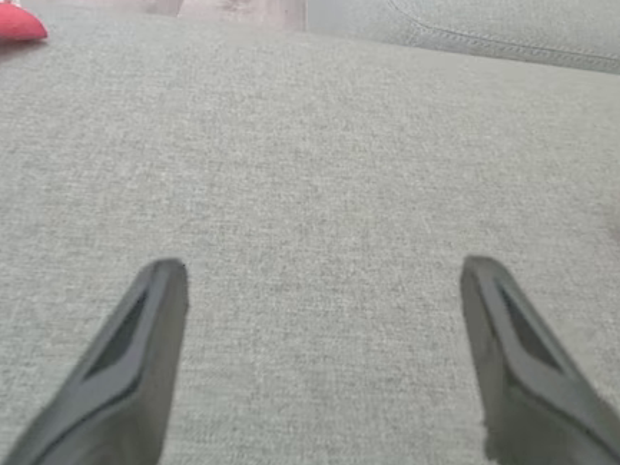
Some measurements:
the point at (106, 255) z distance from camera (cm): 22.2
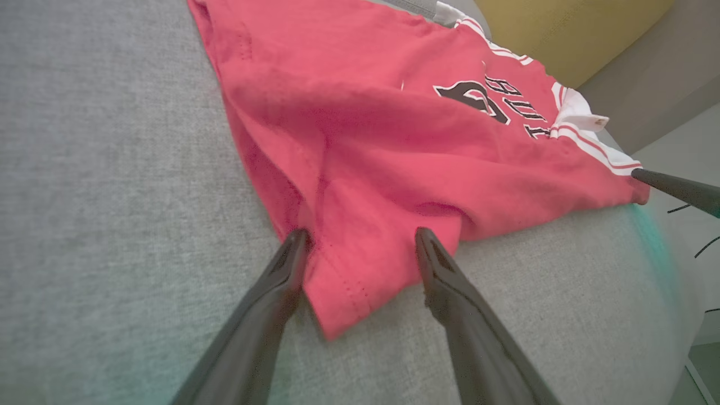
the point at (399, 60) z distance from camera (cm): 18.5
